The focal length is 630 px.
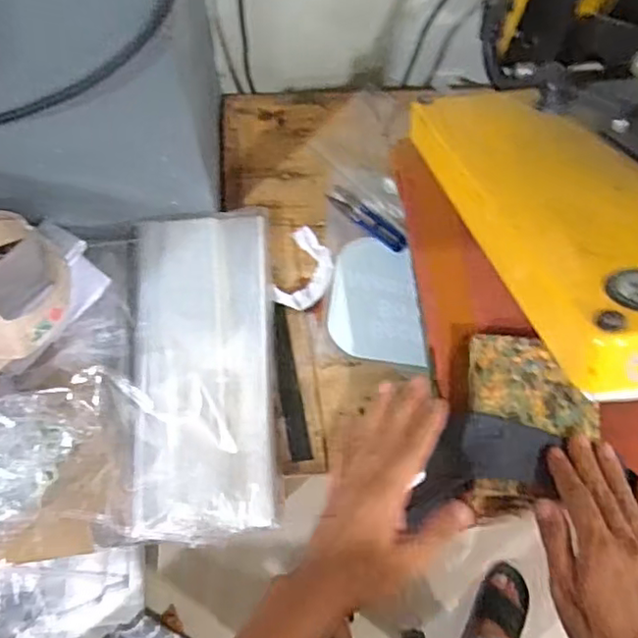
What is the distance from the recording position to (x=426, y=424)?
48.4cm

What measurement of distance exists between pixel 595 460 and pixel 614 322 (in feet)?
0.845

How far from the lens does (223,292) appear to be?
0.712 meters

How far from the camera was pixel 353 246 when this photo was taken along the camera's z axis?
0.762 m

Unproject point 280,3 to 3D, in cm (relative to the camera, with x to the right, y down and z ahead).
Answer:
(-4.6, -37.8, 75.0)

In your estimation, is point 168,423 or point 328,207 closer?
point 168,423

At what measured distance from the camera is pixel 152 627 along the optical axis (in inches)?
50.21

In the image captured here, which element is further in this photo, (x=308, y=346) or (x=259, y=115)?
(x=259, y=115)

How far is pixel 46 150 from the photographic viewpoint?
0.606 meters

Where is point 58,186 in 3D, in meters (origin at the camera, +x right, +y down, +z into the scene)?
(-0.272, -0.138, 0.653)

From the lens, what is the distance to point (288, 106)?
83.0 centimetres

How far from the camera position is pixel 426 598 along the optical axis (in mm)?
1365

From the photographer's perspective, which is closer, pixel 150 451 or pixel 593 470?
pixel 593 470

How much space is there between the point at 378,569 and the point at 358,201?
1.545 ft

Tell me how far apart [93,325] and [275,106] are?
0.369 metres

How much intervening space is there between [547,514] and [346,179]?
47.6cm

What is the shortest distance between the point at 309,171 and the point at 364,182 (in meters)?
0.072

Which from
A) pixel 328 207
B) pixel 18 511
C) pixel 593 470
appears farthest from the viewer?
pixel 328 207

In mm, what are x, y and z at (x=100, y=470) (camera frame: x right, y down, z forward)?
(-231, 160, 662)

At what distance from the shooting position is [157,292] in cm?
72.1

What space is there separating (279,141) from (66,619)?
1077 mm

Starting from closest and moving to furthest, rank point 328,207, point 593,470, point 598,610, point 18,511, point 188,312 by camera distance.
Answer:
point 598,610 < point 593,470 < point 18,511 < point 188,312 < point 328,207

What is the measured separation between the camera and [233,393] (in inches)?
26.16
